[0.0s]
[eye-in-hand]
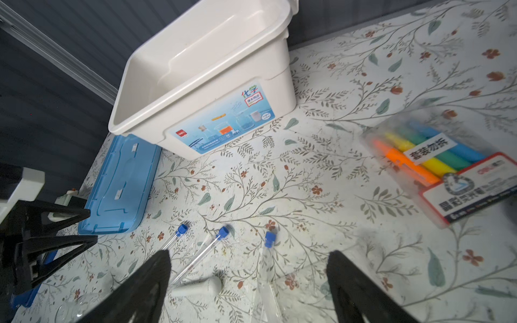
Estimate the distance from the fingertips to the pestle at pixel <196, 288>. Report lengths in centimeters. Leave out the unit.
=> 25.5
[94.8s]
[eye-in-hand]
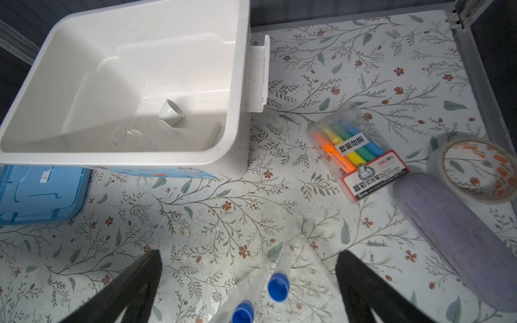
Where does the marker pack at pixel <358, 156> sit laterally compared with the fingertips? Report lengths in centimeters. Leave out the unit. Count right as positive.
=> +17.9
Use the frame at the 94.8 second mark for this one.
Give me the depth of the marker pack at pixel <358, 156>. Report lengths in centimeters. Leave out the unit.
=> 29.0
